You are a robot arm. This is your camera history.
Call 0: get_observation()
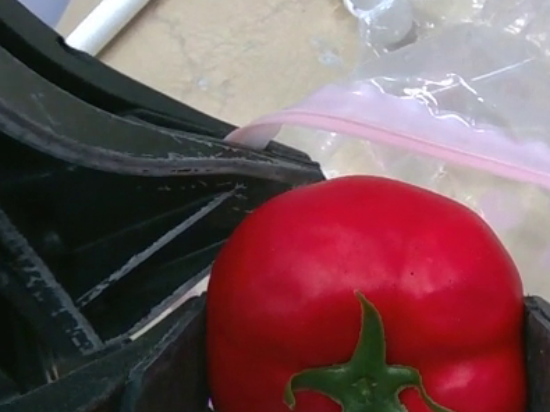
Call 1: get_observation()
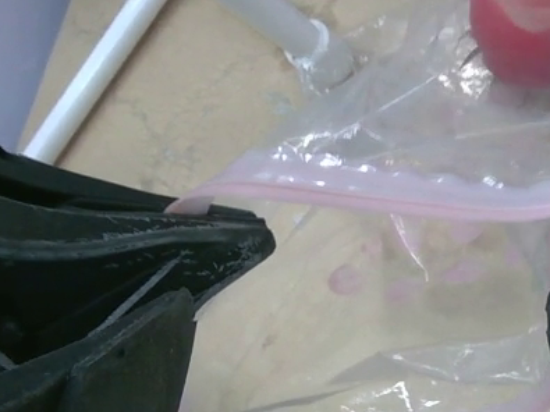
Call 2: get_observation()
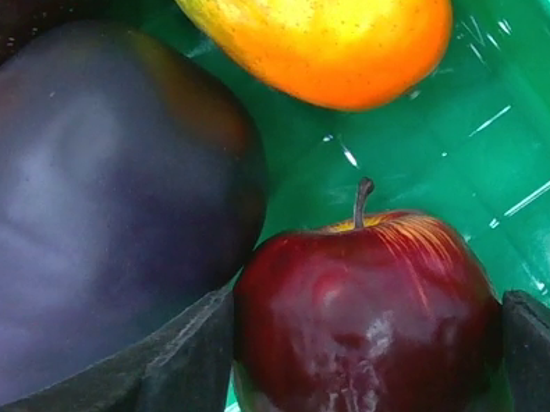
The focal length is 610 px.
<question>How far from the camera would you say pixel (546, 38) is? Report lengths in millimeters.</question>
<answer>Pixel (546, 38) has a depth from the camera of 129 millimetres.</answer>
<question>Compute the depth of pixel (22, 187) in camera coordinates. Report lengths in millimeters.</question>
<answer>The distance from the camera to pixel (22, 187) comes out to 134 millimetres.</answer>
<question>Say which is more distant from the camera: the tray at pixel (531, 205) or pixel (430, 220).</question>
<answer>Seen from the camera, of the tray at pixel (531, 205) and pixel (430, 220) the further one is the tray at pixel (531, 205).</answer>
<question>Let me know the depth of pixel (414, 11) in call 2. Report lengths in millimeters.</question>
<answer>The photo places pixel (414, 11) in call 2 at a depth of 137 millimetres.</answer>
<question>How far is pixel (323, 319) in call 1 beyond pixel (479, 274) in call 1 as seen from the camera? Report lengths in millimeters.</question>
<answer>The camera's distance to pixel (323, 319) in call 1 is greater than its distance to pixel (479, 274) in call 1 by 55 millimetres.</answer>
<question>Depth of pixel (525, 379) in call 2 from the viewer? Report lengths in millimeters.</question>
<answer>From the lens, pixel (525, 379) in call 2 is about 116 millimetres away.</answer>
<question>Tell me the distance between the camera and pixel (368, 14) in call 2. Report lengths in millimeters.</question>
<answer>Relative to the camera, pixel (368, 14) in call 2 sits at a depth of 137 millimetres.</answer>
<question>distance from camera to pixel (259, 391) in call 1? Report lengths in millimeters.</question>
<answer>Pixel (259, 391) in call 1 sits 433 millimetres from the camera.</answer>
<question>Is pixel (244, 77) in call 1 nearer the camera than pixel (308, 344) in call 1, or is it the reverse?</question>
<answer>Between pixel (244, 77) in call 1 and pixel (308, 344) in call 1, the one more in the foreground is pixel (308, 344) in call 1.</answer>
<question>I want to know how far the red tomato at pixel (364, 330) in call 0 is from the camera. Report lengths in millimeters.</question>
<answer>The z-distance from the camera to the red tomato at pixel (364, 330) in call 0 is 120 millimetres.</answer>
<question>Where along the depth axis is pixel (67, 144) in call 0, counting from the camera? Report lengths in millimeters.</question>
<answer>The estimated depth of pixel (67, 144) in call 0 from the camera is 121 millimetres.</answer>
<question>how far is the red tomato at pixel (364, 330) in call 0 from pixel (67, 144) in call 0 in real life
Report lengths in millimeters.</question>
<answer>The 3D distance between pixel (67, 144) in call 0 and the red tomato at pixel (364, 330) in call 0 comes to 67 millimetres.</answer>
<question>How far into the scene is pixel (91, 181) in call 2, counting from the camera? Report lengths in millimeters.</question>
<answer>The range from the camera to pixel (91, 181) in call 2 is 131 millimetres.</answer>
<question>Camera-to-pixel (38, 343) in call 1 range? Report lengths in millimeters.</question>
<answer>Seen from the camera, pixel (38, 343) in call 1 lies at a depth of 178 millimetres.</answer>
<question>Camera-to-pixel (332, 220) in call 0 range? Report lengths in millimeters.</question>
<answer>Pixel (332, 220) in call 0 appears at a camera distance of 128 millimetres.</answer>
